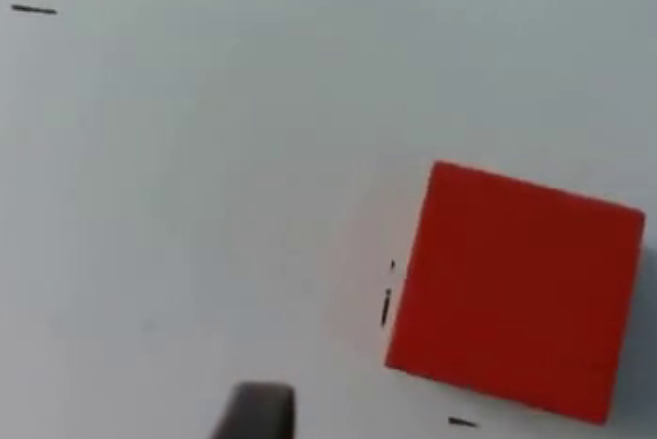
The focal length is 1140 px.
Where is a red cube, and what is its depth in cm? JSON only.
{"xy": [518, 287], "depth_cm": 25.8}
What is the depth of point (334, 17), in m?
0.33
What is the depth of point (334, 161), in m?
0.32
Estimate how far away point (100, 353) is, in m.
0.32
